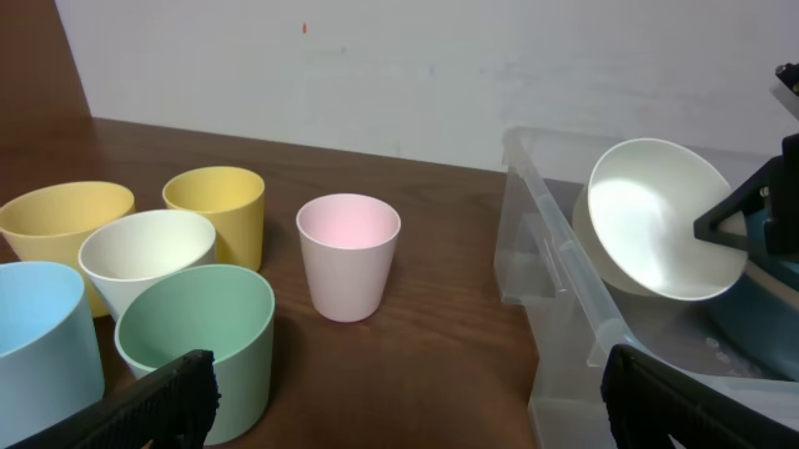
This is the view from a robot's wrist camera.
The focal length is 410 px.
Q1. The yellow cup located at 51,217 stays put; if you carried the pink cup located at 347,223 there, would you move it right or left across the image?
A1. left

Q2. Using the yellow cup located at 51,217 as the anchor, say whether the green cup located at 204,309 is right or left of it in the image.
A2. right

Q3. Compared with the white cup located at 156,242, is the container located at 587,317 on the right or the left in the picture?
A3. right

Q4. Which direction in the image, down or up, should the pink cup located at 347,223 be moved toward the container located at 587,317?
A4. down

